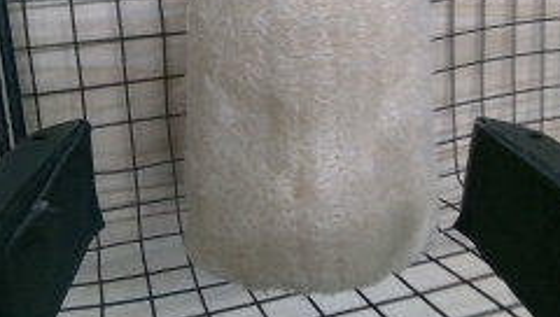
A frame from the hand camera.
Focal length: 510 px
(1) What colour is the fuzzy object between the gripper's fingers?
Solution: Cream or off-white
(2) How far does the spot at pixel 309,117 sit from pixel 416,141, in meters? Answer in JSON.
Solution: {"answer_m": 0.027}
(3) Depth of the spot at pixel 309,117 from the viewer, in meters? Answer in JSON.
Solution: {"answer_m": 0.108}
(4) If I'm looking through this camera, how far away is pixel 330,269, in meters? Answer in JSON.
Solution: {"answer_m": 0.111}
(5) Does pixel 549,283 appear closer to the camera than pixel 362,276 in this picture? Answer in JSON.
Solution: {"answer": true}
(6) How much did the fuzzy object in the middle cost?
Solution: The photo can't tell us its price.
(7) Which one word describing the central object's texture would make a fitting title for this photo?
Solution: Fuzzy
